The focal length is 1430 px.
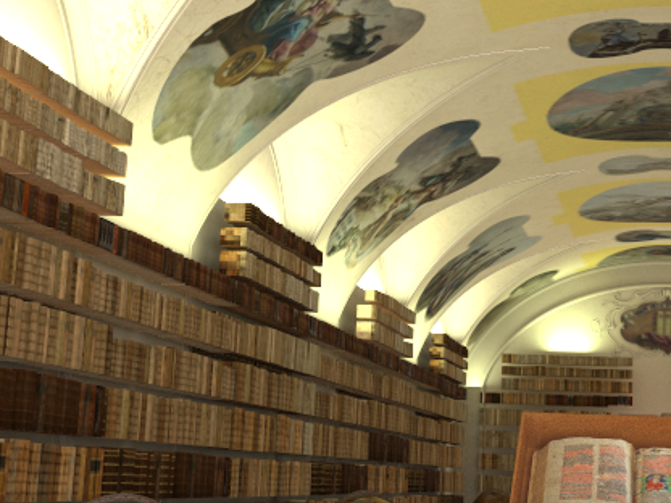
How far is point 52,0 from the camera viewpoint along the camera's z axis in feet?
44.5

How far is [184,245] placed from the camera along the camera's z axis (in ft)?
56.0

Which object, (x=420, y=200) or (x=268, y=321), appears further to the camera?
(x=420, y=200)

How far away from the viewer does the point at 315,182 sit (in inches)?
841

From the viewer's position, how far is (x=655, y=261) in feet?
124

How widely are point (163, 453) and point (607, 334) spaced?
24629mm

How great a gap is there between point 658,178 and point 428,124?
8387 mm

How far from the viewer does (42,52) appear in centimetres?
1339

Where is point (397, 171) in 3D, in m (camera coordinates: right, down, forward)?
(0.97, -1.25, 22.22)

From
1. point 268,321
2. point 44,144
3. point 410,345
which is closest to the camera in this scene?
point 44,144

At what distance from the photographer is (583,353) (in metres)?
37.9

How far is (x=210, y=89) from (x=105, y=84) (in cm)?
162

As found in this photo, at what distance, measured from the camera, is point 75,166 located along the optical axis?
12563 millimetres

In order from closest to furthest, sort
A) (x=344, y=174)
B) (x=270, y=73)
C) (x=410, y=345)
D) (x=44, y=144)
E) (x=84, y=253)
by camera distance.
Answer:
(x=44, y=144), (x=84, y=253), (x=270, y=73), (x=344, y=174), (x=410, y=345)

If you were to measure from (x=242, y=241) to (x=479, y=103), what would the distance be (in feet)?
16.7

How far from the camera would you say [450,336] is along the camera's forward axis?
3688 centimetres

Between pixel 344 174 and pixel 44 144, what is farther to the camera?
pixel 344 174

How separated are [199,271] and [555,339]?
23.5m

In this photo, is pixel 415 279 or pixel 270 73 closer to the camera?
pixel 270 73

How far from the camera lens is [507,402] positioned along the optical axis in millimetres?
37311

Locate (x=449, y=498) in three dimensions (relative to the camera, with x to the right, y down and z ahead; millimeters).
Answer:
(2663, 5767, 33656)

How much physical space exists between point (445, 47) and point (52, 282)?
7.64m

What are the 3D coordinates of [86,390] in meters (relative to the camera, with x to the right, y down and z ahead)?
(-2.22, 1.24, 12.93)
